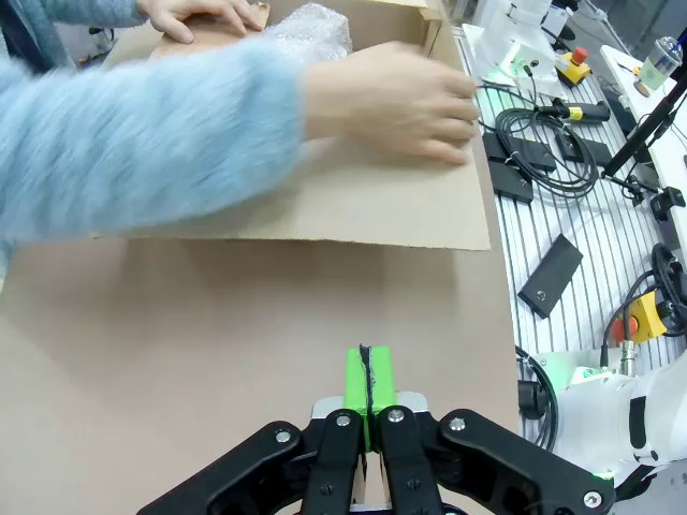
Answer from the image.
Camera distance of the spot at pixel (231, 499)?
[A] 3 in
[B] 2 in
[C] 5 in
[A] 3 in
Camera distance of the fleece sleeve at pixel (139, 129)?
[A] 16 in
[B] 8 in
[B] 8 in
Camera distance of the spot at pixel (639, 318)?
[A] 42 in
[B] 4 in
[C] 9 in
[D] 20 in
[D] 20 in
